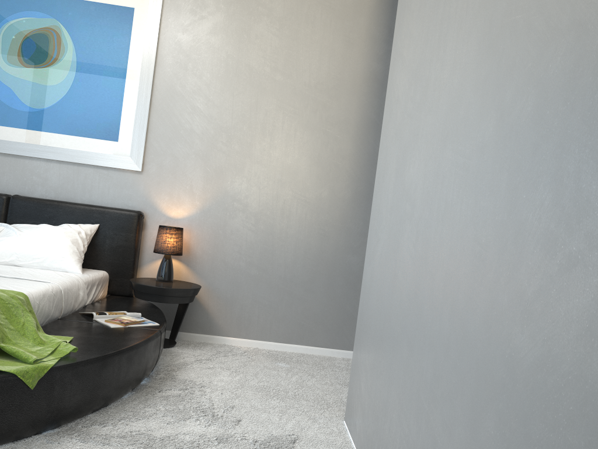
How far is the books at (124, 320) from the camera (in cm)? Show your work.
Opposite edges: (79, 313), (159, 325)
True size ≈ 47.1 cm
Size in the image = √((159 - 79)² + (325 - 313)²) = 81 px
Focal length ≈ 520 px
Distance = focal length · true size / size in the image = 520 · 47.1 / 81 = 302.4 cm
